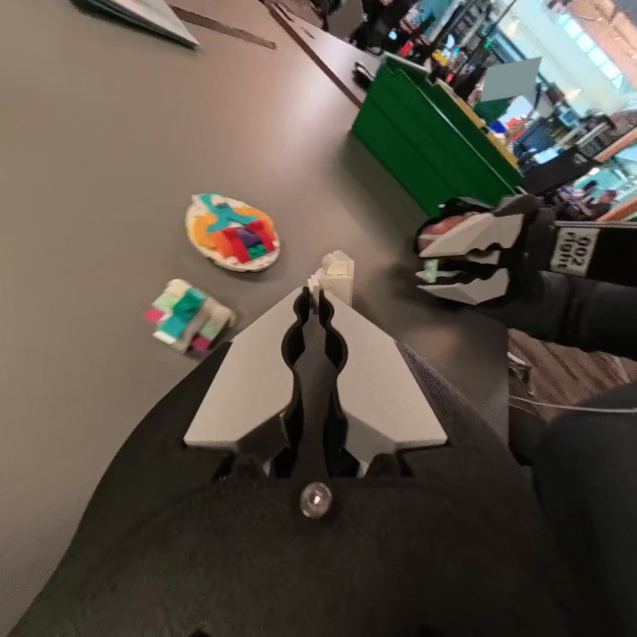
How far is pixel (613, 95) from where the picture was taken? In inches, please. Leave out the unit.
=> 168.8
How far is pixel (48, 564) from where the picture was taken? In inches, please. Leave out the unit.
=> 3.4
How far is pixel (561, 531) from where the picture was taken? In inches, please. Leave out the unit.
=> 9.0
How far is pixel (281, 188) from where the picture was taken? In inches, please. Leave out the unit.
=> 10.3
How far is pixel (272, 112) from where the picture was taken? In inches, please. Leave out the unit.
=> 13.0
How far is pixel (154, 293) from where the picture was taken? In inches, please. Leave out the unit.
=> 5.8
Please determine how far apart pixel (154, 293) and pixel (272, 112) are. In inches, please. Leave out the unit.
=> 11.9
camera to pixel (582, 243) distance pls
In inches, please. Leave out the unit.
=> 8.8
